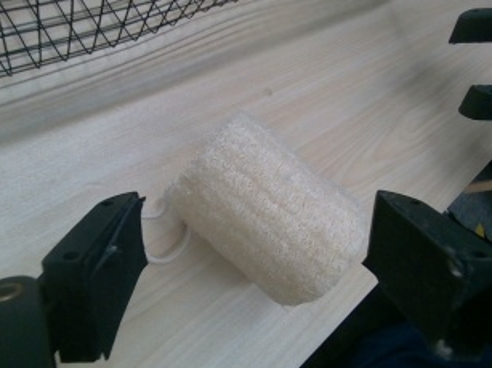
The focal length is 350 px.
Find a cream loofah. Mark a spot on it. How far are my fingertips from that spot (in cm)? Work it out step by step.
Where the fingertips would meet: at (252, 215), depth ~ 11.4 cm
Cream loofah: at (273, 216), depth ~ 14.4 cm
Forward = object depth - fingertip depth = 14.4 - 11.4 = 3.0 cm
Right of the fingertips ~ 1.1 cm
Down from the fingertips ~ 0.3 cm
Straight-line distance = sqrt(forward**2 + right**2 + down**2) = sqrt(3.0**2 + 1.1**2 + 0.3**2) = 3.2 cm
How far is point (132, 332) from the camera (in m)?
0.17
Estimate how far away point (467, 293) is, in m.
0.06
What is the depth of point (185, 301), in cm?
18.1
